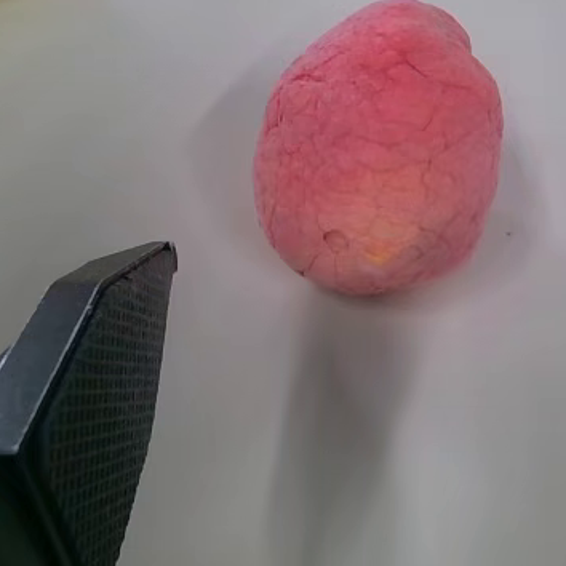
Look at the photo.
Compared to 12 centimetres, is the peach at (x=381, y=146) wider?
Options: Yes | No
No

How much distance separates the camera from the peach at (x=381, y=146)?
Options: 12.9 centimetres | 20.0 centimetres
12.9 centimetres

